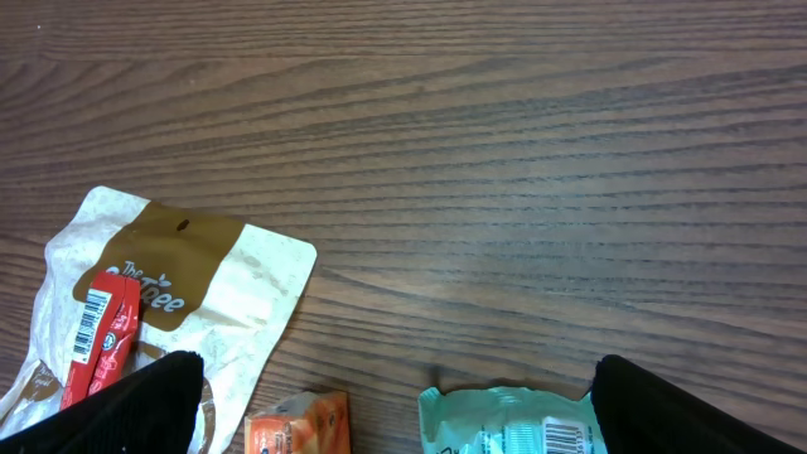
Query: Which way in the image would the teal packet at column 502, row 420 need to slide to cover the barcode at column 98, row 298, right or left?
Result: left
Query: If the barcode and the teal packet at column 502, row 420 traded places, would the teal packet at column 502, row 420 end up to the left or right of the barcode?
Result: left
